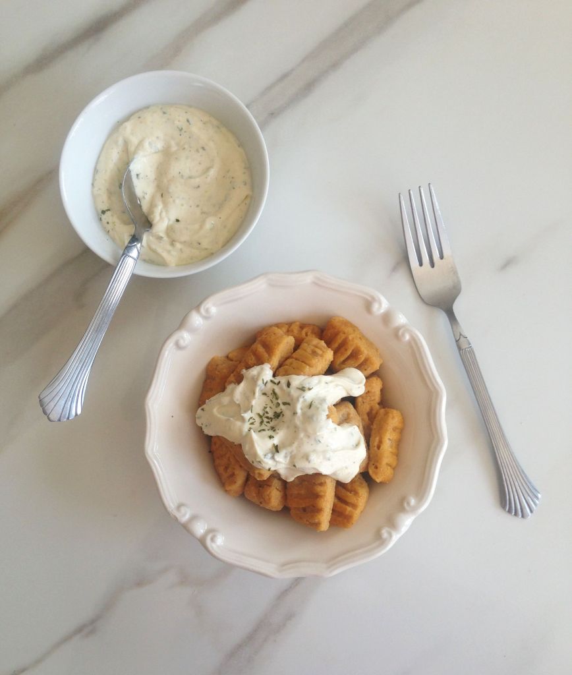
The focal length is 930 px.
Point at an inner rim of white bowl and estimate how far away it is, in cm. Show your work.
Location: (120, 111)
Edges: (61, 190), (252, 117)
Size in the image = √((252 - 61)² + (190 - 117)²) = 204 px
Physical size ≈ 10.8 cm
Depth = focal length × physical size / size in the image = 930 × 10.8 / 204 = 49.2 cm
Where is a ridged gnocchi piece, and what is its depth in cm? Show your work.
Location: (384, 444)
Edges: (379, 482), (390, 408)
Size in the image = √((390 - 379)² + (482 - 408)²) = 75 px
Physical size ≈ 3.8 cm
Depth = focal length × physical size / size in the image = 930 × 3.8 / 75 = 47.1 cm
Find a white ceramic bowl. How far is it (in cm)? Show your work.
Location: (246, 517)
Edges: (243, 566), (340, 280)
Size in the image = √((340 - 243)² + (566 - 280)²) = 302 px
Physical size ≈ 15.5 cm
Depth = focal length × physical size / size in the image = 930 × 15.5 / 302 = 47.7 cm
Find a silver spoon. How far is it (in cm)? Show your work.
Location: (87, 347)
Edges: (57, 420), (130, 167)
Size in the image = √((130 - 57)² + (420 - 167)²) = 263 px
Physical size ≈ 13.8 cm
Depth = focal length × physical size / size in the image = 930 × 13.8 / 263 = 48.8 cm
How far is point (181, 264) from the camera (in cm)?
49.8
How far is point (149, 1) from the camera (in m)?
0.54
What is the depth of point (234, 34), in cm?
54.1
